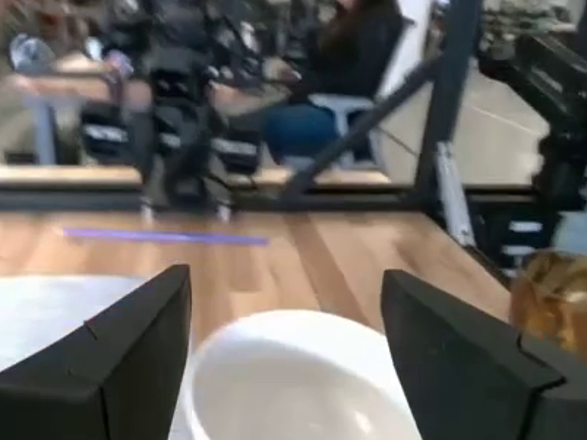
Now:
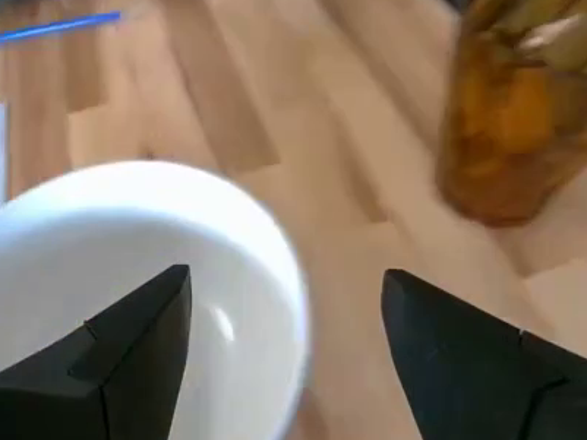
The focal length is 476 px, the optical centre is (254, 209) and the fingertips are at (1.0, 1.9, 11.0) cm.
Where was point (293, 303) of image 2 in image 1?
[403, 409]
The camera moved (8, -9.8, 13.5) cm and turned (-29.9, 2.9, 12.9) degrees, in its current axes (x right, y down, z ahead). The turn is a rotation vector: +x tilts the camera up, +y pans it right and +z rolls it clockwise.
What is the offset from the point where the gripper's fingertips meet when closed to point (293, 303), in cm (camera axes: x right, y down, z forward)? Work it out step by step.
In image 1: (403, 409)
Lens distortion: small
Without the rotation = (403, 409) rotated by (29.9, -2.9, -12.9) degrees = (380, 118)
Shift in y = 118 - 303 = -185 px
Pixels from centre = 118 - 209 = -91 px
Depth = (focal length * move down - pixels from centre * move ahead) / shift = (476 * (-9.8) - (-91) * 13.5) / (-185) = (-4664.8 - (-1228.5)) / (-185) = -3436.3 / (-185) = 18.6 cm
Right of the camera = (x - centre x) * depth / focal length = (293 - 254) * 18.6 / 476 = 1.5 cm
Down from the camera = (y - centre y) * depth / focal length = (303 - 209) * 18.6 / 476 = 3.7 cm
Offset = (right, down, depth) - fingertips = (1.5, 3.7, 18.6) - (1.0, 1.9, 11.0) = (0.5, 1.8, 7.6) cm
Would closing now pinch that exact spot? no
